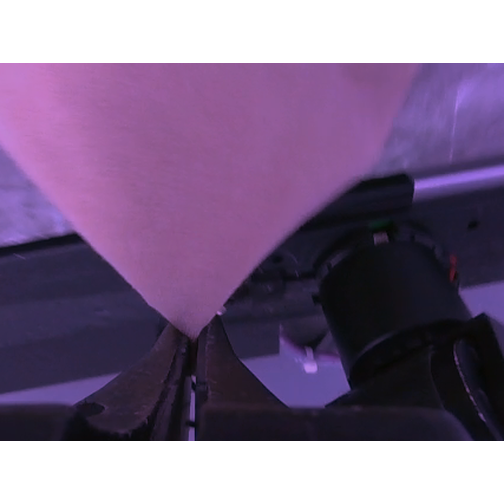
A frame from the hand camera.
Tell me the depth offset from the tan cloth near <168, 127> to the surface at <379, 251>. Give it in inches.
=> 2.2
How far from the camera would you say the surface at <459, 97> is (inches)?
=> 7.9
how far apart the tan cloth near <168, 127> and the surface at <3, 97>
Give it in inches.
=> 2.2
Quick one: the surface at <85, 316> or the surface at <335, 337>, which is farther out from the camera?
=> surface at <85, 316>
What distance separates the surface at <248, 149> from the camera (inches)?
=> 7.0
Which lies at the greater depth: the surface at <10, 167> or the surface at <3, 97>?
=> surface at <10, 167>
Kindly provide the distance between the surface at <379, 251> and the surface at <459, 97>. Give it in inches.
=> 2.8
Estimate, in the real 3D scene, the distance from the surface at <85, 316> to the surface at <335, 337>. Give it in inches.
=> 5.4
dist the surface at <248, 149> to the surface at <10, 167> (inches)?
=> 3.8
